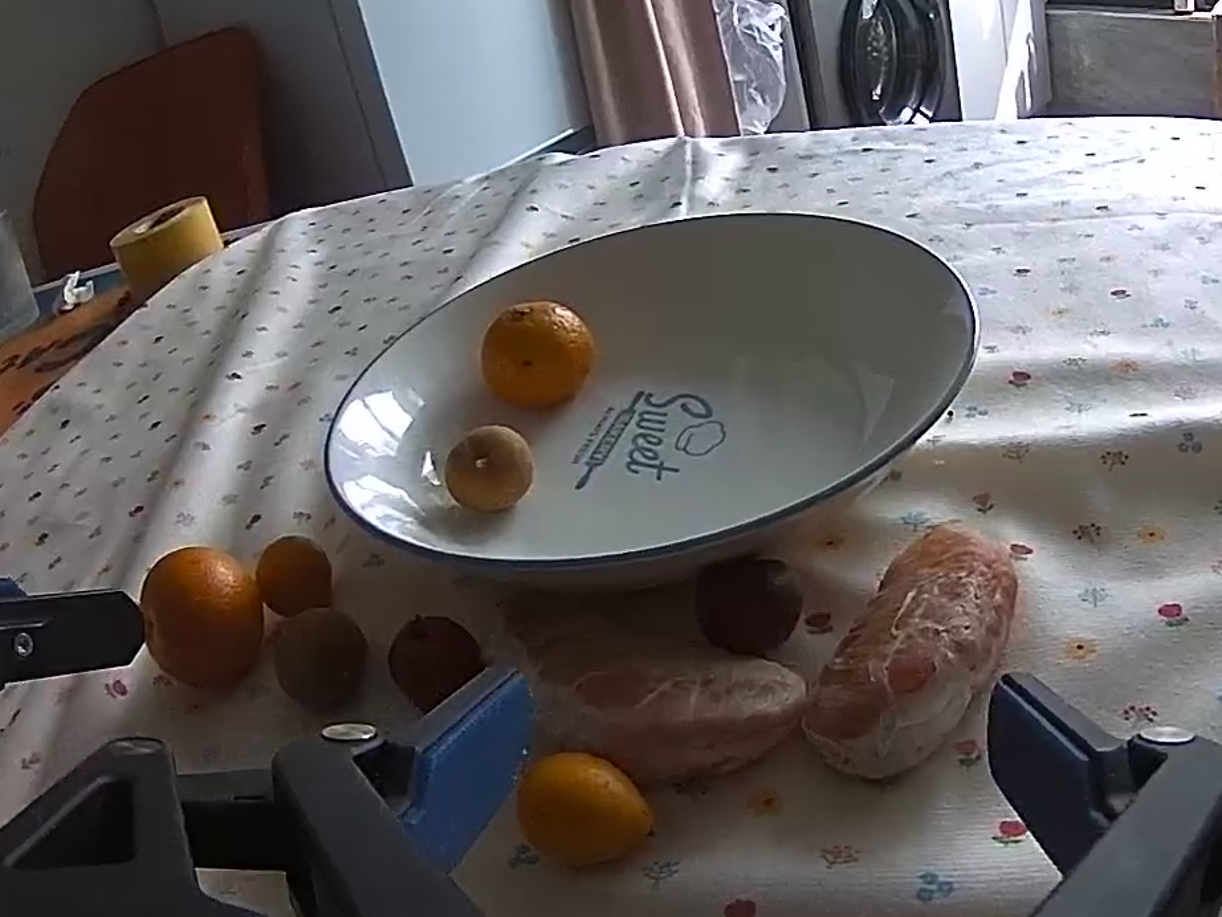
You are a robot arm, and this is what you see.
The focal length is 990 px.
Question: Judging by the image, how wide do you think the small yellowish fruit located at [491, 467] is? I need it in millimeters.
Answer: Approximately 29mm.

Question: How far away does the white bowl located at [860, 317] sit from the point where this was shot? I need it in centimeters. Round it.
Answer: Close to 34cm.

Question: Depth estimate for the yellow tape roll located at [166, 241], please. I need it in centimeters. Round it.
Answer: Roughly 59cm.

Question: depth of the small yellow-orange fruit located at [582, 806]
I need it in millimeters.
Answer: Maybe 192mm.

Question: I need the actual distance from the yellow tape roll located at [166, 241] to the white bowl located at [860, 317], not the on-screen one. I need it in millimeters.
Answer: I'd say 526mm.

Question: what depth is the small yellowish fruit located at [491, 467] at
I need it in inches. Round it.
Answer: The small yellowish fruit located at [491, 467] sits about 11in away.

